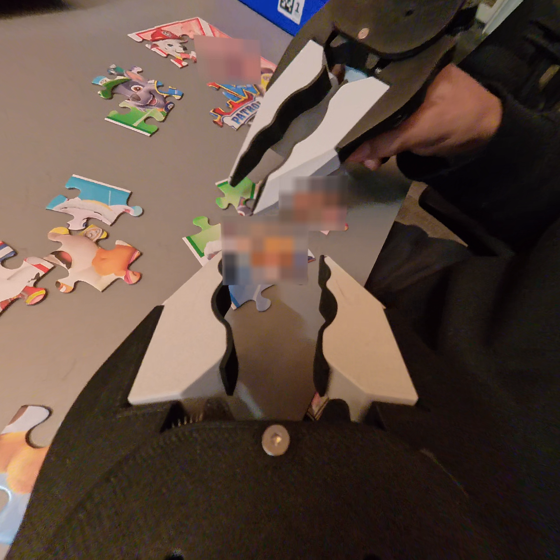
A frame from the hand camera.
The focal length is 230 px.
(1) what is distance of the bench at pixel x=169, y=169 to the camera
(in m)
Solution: Approximately 0.190 m.
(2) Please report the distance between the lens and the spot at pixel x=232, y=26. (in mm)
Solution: Somewhere near 326 mm.
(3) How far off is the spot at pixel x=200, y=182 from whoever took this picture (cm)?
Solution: Its depth is about 19.2 cm.
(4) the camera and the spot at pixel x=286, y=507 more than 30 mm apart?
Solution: Yes
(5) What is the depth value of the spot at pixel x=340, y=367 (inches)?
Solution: Its depth is about 2.7 in.
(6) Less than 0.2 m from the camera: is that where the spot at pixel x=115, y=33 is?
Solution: No
